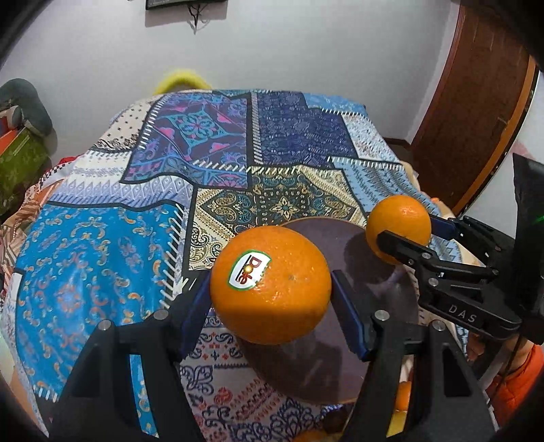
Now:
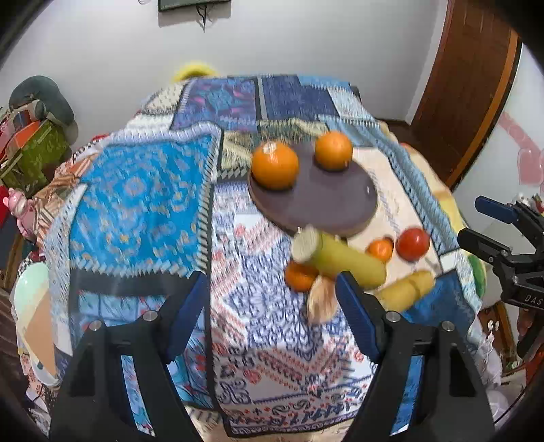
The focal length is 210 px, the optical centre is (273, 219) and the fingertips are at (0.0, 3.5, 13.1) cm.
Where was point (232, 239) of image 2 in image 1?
[213, 405]
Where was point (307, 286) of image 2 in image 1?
out of view
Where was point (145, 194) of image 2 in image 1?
[84, 313]
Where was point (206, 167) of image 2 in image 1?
[165, 270]
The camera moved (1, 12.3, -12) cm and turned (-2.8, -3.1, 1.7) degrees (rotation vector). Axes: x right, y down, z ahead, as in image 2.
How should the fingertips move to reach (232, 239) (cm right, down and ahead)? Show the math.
In image 1: (213, 405)
Lens distortion: too large to triangulate
Estimated depth ≈ 24.1 cm
Right of the camera = (x - centre x) · depth / focal length = (232 - 273) · 24.1 / 210 = -4.7 cm
Down from the camera = (y - centre y) · depth / focal length = (239 - 219) · 24.1 / 210 = 2.3 cm
From the fingertips = (right, down, depth) - fingertips = (-4.7, 2.3, 24.1) - (0.0, 3.5, 13.1) = (-4.7, -1.2, 11.0) cm
Would closing now pinch that exact spot? no
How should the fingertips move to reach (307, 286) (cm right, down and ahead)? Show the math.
In image 1: out of view, so can't triangulate
Estimated depth ≈ 20.1 cm
Right of the camera ≈ 3.5 cm
Down from the camera ≈ 6.8 cm
From the fingertips = (right, down, depth) - fingertips = (3.5, 6.8, 20.1) - (0.0, 3.5, 13.1) = (3.5, 3.3, 7.0) cm
Would closing now pinch that exact spot? no
